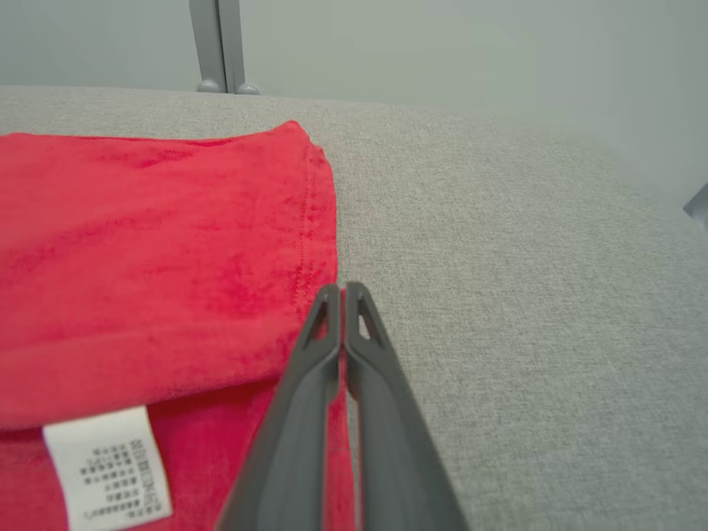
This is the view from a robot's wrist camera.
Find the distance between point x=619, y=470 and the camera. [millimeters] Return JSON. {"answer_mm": 137}
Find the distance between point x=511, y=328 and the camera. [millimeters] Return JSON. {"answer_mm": 170}
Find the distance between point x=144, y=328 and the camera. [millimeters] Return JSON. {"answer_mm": 125}
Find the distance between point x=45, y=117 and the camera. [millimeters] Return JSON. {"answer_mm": 233}
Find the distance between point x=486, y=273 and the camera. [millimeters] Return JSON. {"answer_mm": 191}
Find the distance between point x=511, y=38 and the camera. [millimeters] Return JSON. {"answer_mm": 575}
